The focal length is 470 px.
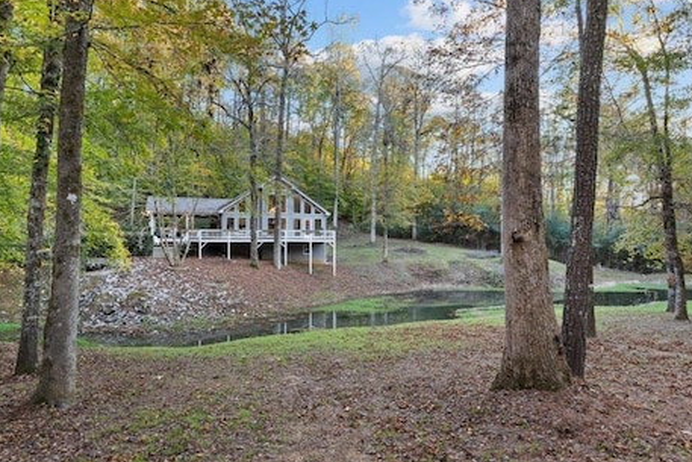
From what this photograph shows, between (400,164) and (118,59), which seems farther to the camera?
(400,164)

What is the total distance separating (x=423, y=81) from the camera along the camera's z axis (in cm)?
769

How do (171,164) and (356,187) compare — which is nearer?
(171,164)

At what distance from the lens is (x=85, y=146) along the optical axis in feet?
27.1

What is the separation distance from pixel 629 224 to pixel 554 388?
1185 cm

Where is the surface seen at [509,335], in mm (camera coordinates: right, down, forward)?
(1683, 1085, 5061)

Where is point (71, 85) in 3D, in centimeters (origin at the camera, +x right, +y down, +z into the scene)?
(-293, -155, 484)

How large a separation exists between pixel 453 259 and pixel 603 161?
1974 cm

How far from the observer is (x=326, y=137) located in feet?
141

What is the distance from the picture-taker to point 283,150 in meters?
27.3

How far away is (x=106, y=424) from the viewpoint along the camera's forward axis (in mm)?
4622

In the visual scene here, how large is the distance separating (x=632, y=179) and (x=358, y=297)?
44.0 feet

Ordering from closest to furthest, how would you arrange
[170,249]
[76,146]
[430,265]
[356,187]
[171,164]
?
[76,146] → [171,164] → [170,249] → [430,265] → [356,187]

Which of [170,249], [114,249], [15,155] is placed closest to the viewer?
[15,155]

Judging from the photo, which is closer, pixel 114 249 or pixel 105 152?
pixel 105 152

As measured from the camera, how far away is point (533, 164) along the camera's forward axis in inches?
192

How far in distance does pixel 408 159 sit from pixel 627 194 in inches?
973

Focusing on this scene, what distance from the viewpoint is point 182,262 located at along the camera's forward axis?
21997 millimetres

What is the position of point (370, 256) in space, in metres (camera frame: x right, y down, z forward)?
(1.53, 1.71, 31.70)

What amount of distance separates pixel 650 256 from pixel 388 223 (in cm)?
1954

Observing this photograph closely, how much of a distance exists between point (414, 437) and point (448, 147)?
5.38 m

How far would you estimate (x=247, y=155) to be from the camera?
20360 millimetres

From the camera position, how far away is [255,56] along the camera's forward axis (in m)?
5.21
